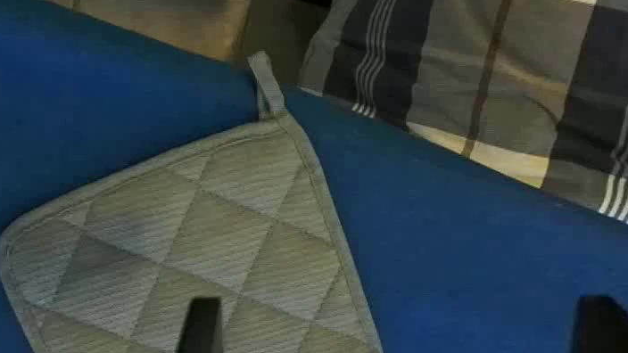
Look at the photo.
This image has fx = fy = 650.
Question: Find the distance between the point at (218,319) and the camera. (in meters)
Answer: 0.14 m

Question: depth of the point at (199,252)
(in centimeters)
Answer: 40 cm

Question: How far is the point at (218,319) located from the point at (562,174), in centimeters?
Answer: 58 cm

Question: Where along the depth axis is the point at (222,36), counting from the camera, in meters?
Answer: 1.17 m

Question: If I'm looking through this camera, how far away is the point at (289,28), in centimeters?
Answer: 119 cm

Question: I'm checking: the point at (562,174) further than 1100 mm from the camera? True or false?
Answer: false

